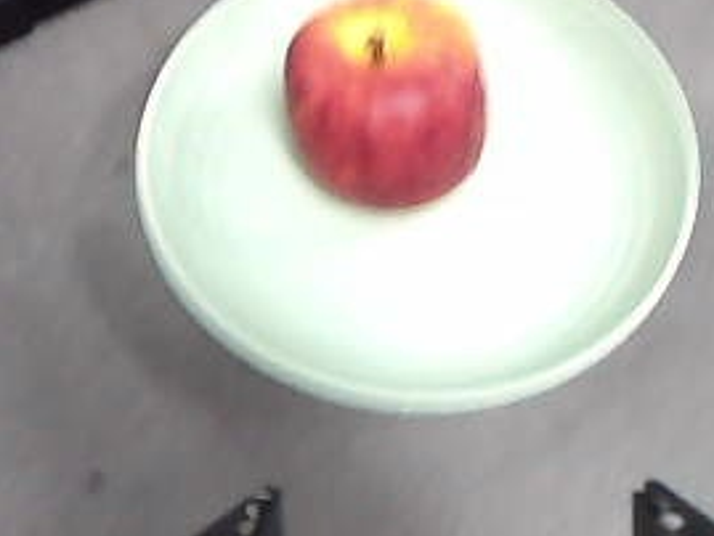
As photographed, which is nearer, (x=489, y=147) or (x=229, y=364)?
(x=229, y=364)

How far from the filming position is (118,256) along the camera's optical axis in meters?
0.442

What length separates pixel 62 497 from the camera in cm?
39.8

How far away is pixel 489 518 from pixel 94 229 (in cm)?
17.8

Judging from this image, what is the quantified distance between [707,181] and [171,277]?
0.663ft

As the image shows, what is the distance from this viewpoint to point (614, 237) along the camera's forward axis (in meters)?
0.434

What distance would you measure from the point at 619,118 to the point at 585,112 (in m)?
0.013

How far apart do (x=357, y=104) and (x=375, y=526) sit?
138 mm

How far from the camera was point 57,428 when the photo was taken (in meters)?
0.409

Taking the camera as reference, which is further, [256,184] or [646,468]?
[256,184]

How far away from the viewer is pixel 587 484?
0.393 meters

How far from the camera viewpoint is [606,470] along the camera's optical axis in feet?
1.297

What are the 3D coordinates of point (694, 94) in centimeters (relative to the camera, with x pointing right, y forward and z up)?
(13.4, 47.0, 6.9)

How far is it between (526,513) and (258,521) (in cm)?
28.2

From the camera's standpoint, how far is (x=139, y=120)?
0.471 meters

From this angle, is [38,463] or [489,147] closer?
[38,463]

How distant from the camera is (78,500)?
397mm

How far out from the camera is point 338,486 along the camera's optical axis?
0.396 metres

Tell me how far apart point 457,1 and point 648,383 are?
177mm

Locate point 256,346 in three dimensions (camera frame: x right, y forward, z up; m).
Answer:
(-0.033, 0.406, -0.026)

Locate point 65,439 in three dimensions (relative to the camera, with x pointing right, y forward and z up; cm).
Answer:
(-9.6, 40.8, -5.7)
